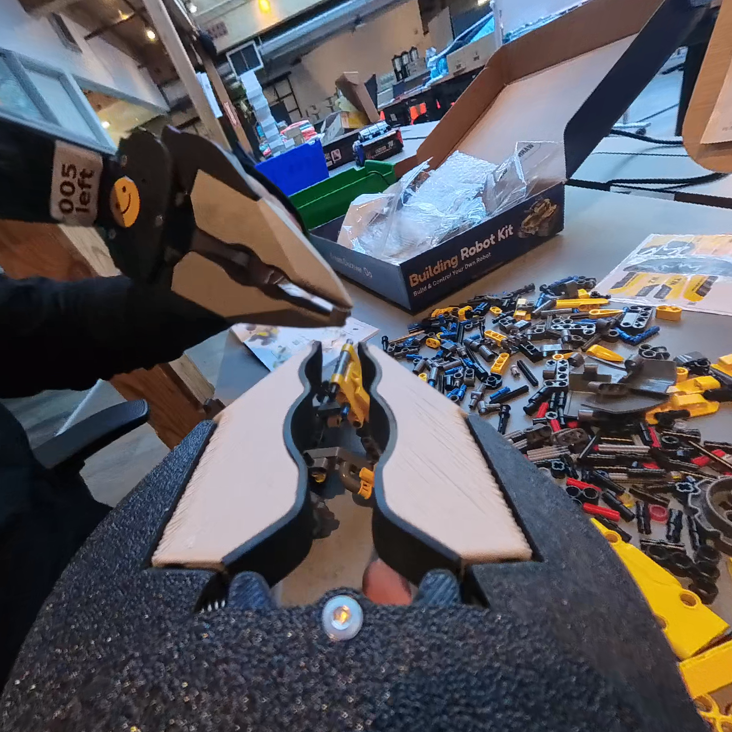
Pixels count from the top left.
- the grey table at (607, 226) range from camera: 0.450 m
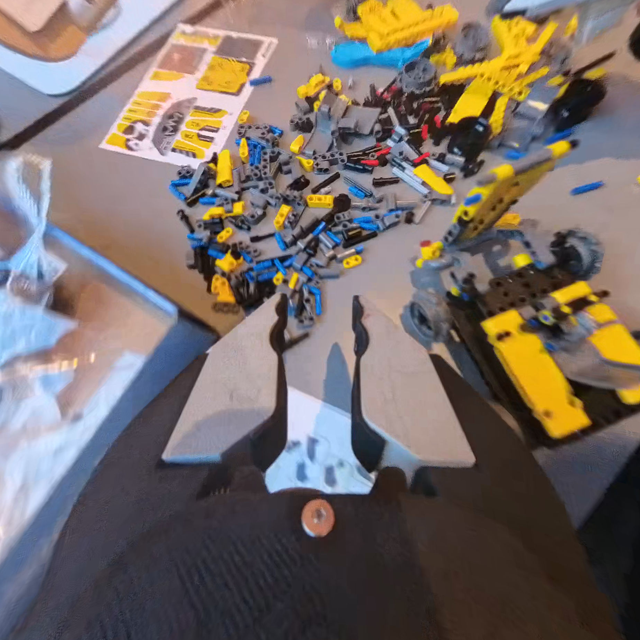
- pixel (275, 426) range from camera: 0.071 m
